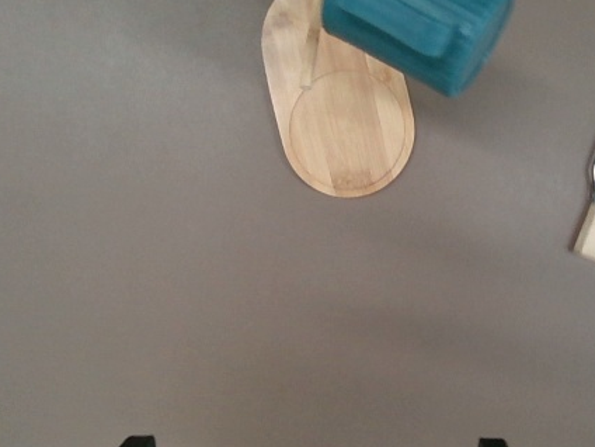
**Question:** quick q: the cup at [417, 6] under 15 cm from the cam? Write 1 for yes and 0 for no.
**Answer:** 0

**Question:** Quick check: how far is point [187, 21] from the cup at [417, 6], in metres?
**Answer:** About 0.288 m

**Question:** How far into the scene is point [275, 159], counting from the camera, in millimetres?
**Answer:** About 581 mm

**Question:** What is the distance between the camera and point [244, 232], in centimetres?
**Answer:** About 59.1 cm

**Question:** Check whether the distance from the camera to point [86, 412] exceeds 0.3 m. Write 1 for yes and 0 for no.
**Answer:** 1

